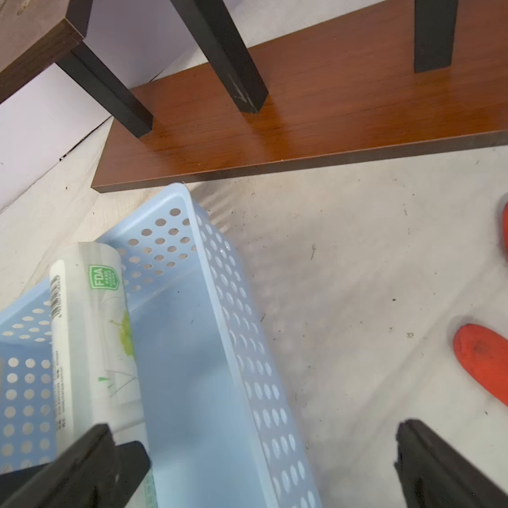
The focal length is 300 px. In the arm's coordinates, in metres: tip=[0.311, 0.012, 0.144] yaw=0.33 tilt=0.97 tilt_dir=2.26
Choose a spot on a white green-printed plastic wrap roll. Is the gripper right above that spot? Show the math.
White green-printed plastic wrap roll: at (97, 392)
Where the gripper would land: (346, 424)
Error right in the picture ~ -0.118 m
Error up in the picture ~ 0.016 m
Picture right, in the arm's axes = (cos(yaw), sin(yaw)) = (cos(0.33), sin(0.33)) = (0.946, 0.324)
Picture up, in the arm's axes = (-sin(yaw), cos(yaw)) = (-0.324, 0.946)
Move = error right * picture right + error up * picture up = -0.118 * (0.946, 0.324) + 0.016 * (-0.324, 0.946) = (-0.117, -0.023) m
New position = tip + move = (0.311, 0.012) + (-0.117, -0.023) = (0.194, -0.011) m
Length of the move = sqrt((-0.117)**2 + (-0.023)**2) = 0.119 m
Lined up (within 0.02 m)? 0.119 >= 0.02, so no
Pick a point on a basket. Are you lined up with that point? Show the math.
Basket: at (236, 484)
Where the gripper would land: (346, 424)
Error right in the picture ~ -0.083 m
Error up in the picture ~ -0.038 m
Picture right, in the arm's axes = (cos(yaw), sin(yaw)) = (cos(0.33), sin(0.33)) = (0.946, 0.324)
Picture up, in the arm's axes = (-sin(yaw), cos(yaw)) = (-0.324, 0.946)
Move = error right * picture right + error up * picture up = -0.083 * (0.946, 0.324) + (-0.038) * (-0.324, 0.946) = (-0.066, -0.063) m
New position = tip + move = (0.311, 0.012) + (-0.066, -0.063) = (0.245, -0.051) m
Length of the move = sqrt((-0.066)**2 + (-0.063)**2) = 0.091 m
Lined up (within 0.02 m)? 0.091 >= 0.02, so no
